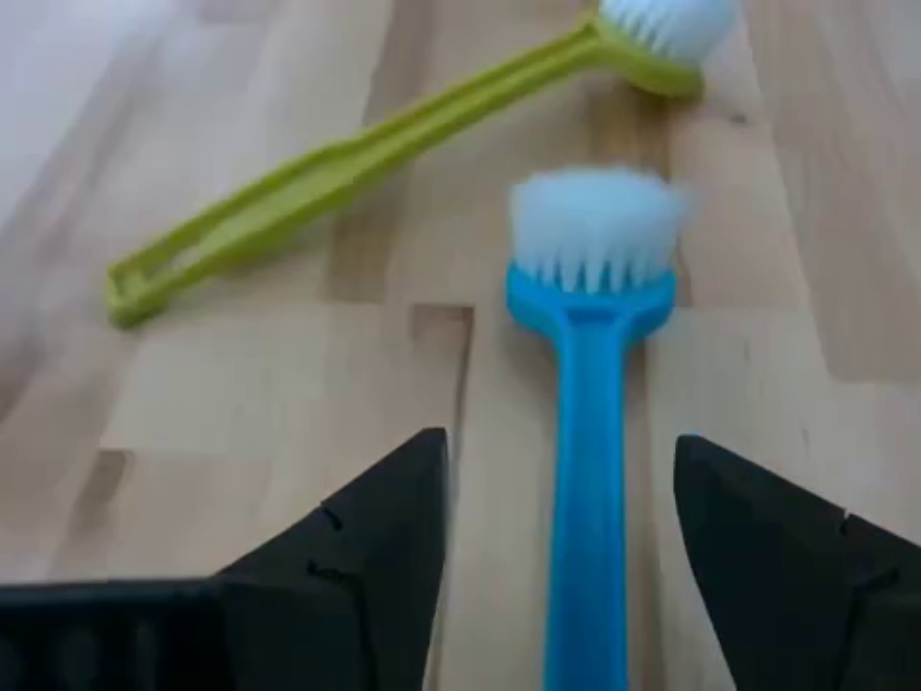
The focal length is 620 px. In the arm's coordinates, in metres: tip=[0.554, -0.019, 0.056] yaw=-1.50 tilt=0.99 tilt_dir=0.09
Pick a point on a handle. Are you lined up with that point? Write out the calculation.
Handle: at (586, 636)
Going straight down, the gripper lands at: (567, 486)
Offset right in the image ≈ 0.002 m
Offset up in the image ≈ -0.026 m
Image right, in the arm's axes = (cos(yaw), sin(yaw)) = (cos(-1.50), sin(-1.50)) = (0.071, -0.997)
Image up, in the arm's axes = (-sin(yaw), cos(yaw)) = (0.997, 0.071)
Move = offset right × image right + offset up × image up = 0.002 × (0.071, -0.997) + (-0.026) × (0.997, 0.071) = (-0.026, -0.004) m
Goal = tip + move = (0.554, -0.019) + (-0.026, -0.004) = (0.528, -0.023) m
Length of the move = √((-0.026)² + (-0.004)²) = 0.026 m
Lined up (within 0.02 m)? 0.026 ≥ 0.02, so no
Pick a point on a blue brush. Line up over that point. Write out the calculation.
Blue brush: at (597, 217)
Going straight down, the gripper lands at: (567, 486)
Offset right in the image ≈ 0.010 m
Offset up in the image ≈ 0.058 m
Image right, in the arm's axes = (cos(yaw), sin(yaw)) = (cos(-1.50), sin(-1.50)) = (0.071, -0.997)
Image up, in the arm's axes = (-sin(yaw), cos(yaw)) = (0.997, 0.071)
Move = offset right × image right + offset up × image up = 0.010 × (0.071, -0.997) + 0.058 × (0.997, 0.071) = (0.059, -0.006) m
Goal = tip + move = (0.554, -0.019) + (0.059, -0.006) = (0.613, -0.025) m
Length of the move = √(0.059² + (-0.006)²) = 0.059 m
Lined up before moving (within 0.02 m)? 0.059 ≥ 0.02, so no
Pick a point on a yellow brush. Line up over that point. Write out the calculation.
Yellow brush: at (649, 37)
Going straight down, the gripper lands at: (567, 486)
Offset right in the image ≈ 0.032 m
Offset up in the image ≈ 0.134 m
Image right, in the arm's axes = (cos(yaw), sin(yaw)) = (cos(-1.50), sin(-1.50)) = (0.071, -0.997)
Image up, in the arm's axes = (-sin(yaw), cos(yaw)) = (0.997, 0.071)
Move = offset right × image right + offset up × image up = 0.032 × (0.071, -0.997) + 0.134 × (0.997, 0.071) = (0.136, -0.022) m
Goal = tip + move = (0.554, -0.019) + (0.136, -0.022) = (0.690, -0.041) m
Length of the move = √(0.136² + (-0.022)²) = 0.138 m
Lined up before moving (within 0.02 m)? 0.138 ≥ 0.02, so no
